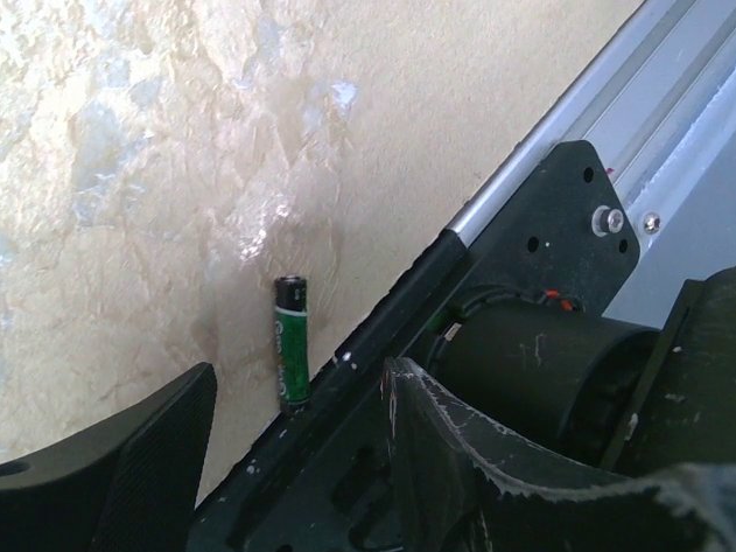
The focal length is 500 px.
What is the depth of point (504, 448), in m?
0.086
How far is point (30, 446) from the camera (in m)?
0.131
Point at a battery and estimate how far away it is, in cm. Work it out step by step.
Pixel: (292, 285)
Edges: (289, 275), (294, 412)
Apparent span = √((294 − 289)² + (412 − 275)²) = 137 px
Physical span ≈ 4.3 cm
Depth = focal length × physical span / apparent span = 500 × 4.3 / 137 = 15.7 cm
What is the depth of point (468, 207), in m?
0.188
